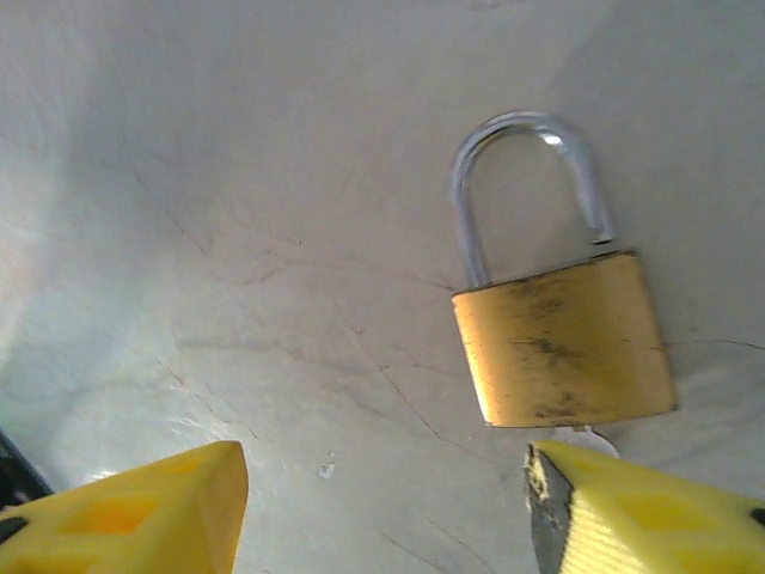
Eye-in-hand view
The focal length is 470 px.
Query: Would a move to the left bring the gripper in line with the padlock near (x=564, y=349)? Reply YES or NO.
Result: NO
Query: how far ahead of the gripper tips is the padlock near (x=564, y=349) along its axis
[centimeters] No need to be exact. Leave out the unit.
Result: 3
